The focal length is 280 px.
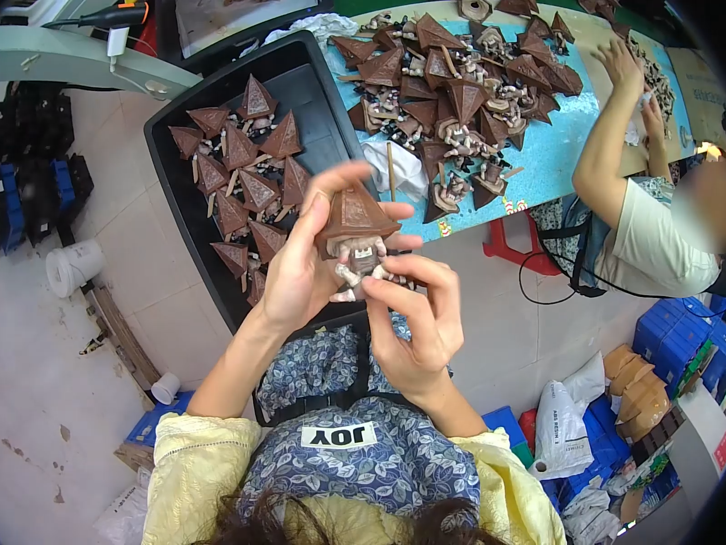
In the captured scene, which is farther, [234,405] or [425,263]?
[234,405]

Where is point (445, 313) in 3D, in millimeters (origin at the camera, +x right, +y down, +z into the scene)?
(58, 28, 190)

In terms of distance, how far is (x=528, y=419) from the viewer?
4.789 feet

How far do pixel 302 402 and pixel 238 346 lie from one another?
0.193m

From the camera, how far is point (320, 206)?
18.9 cm

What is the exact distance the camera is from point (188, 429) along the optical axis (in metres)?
0.220

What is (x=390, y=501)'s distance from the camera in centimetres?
14.8

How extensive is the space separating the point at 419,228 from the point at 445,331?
0.320 metres

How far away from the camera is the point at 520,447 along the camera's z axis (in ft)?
3.852

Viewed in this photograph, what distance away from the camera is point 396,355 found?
211 millimetres

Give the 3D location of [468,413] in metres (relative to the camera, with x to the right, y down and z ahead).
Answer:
(0.129, 0.165, 0.287)

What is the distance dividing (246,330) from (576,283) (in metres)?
0.825

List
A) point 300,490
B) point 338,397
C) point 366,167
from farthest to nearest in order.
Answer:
point 338,397, point 366,167, point 300,490

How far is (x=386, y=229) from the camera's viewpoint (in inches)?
7.91

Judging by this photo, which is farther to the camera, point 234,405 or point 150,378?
point 150,378

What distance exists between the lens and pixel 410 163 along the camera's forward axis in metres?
0.387

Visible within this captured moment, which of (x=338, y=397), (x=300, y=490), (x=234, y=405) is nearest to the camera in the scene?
(x=300, y=490)

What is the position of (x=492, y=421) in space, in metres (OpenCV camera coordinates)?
(0.814, 0.895, 1.408)

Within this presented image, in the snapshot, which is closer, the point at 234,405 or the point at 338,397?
the point at 234,405

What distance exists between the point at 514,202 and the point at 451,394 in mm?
380

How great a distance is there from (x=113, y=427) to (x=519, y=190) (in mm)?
2069

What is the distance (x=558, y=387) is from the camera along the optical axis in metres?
1.367

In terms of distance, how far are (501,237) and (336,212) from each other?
101.1 centimetres
